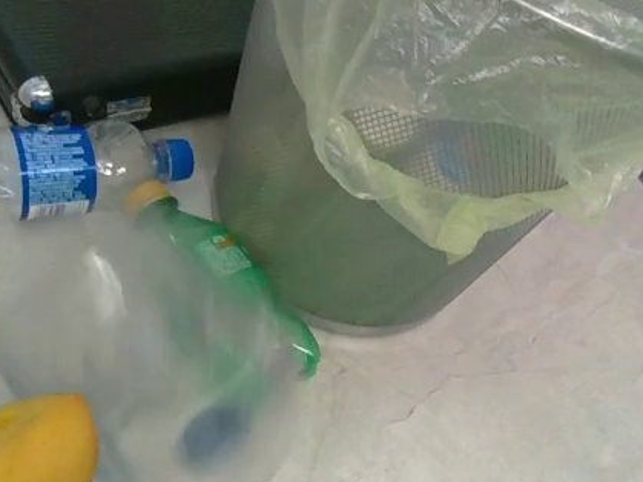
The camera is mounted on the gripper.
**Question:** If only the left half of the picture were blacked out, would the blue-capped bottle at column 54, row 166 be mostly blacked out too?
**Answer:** Yes

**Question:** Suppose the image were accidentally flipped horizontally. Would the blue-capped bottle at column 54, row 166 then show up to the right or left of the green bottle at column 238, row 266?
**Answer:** Right

